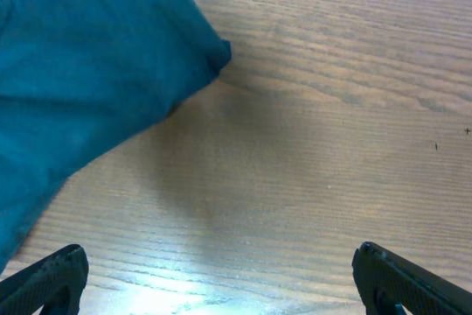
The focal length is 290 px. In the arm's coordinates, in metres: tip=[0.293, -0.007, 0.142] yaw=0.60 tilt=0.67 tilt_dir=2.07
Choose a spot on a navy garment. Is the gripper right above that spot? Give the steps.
Navy garment: pixel (68, 71)
Spot straight below the gripper: (205, 234)
Offset right in the picture ≈ -0.102 m
Offset up in the picture ≈ 0.113 m
Picture right, in the arm's axes = (cos(yaw), sin(yaw)) = (cos(0.60), sin(0.60)) = (0.825, 0.565)
Picture up, in the arm's axes = (-sin(yaw), cos(yaw)) = (-0.565, 0.825)
Move = offset right × picture right + offset up × picture up = -0.102 × (0.825, 0.565) + 0.113 × (-0.565, 0.825) = (-0.148, 0.036) m
Target = tip + move = (0.293, -0.007) + (-0.148, 0.036) = (0.145, 0.029) m
Length of the move = √((-0.148)² + 0.036²) = 0.152 m
Lined up (within 0.02 m)? 0.152 ≥ 0.02, so no
